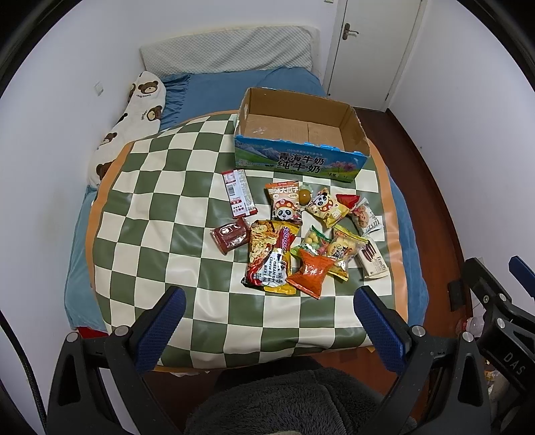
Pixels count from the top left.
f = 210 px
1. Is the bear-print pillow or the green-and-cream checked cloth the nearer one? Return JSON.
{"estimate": "green-and-cream checked cloth"}
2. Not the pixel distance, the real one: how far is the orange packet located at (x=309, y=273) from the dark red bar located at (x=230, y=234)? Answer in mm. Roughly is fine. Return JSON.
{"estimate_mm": 197}
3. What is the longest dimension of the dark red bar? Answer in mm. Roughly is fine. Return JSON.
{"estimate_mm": 85}
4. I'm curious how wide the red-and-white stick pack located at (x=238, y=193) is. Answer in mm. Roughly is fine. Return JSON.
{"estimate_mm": 56}
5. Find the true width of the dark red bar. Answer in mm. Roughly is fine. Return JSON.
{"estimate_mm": 60}
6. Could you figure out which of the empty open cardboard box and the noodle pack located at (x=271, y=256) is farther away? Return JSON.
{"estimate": "empty open cardboard box"}
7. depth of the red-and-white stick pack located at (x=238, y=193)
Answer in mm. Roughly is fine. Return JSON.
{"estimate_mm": 499}
